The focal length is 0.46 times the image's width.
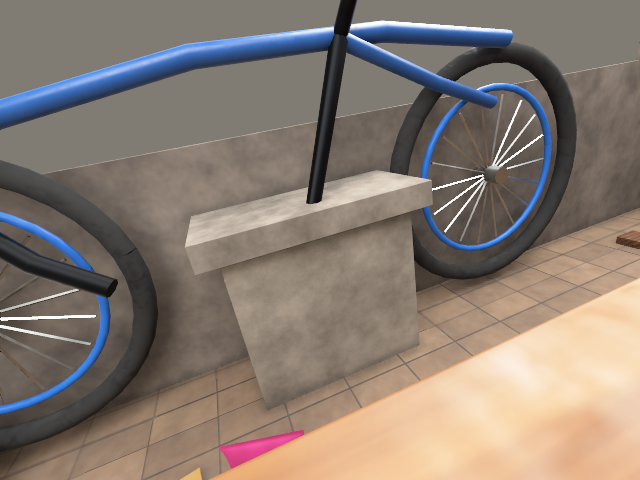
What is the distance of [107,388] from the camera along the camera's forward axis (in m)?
0.979

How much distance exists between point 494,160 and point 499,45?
0.420 metres

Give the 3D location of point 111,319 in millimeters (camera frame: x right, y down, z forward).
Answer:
(-716, 273, 1042)

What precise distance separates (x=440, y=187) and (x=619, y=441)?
1246 millimetres

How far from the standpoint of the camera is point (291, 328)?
94.2cm

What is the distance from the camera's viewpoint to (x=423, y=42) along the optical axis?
94.3 centimetres

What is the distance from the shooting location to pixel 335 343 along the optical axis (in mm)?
1019

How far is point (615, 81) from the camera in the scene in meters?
1.508

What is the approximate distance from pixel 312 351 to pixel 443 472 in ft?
3.215

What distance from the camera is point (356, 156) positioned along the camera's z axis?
1.166m

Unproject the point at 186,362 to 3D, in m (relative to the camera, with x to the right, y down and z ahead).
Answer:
(-0.521, 0.478, 1.183)

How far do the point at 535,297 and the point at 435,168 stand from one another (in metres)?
0.697

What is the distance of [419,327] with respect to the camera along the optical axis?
1.250m

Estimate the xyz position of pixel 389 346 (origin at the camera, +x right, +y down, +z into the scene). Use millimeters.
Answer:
(254, 389, 1108)

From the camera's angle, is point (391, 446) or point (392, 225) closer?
point (391, 446)

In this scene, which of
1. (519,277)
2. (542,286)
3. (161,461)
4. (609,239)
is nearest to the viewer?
(161,461)

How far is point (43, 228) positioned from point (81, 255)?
0.153m

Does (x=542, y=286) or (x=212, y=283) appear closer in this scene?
(x=212, y=283)

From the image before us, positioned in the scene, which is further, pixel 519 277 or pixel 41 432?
pixel 519 277

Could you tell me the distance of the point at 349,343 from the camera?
103.9cm

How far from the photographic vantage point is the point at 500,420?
0.078 meters

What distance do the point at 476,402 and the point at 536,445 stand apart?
0.049 ft

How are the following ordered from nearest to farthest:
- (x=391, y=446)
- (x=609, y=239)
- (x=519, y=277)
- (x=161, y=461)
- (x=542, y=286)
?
(x=391, y=446), (x=161, y=461), (x=542, y=286), (x=519, y=277), (x=609, y=239)
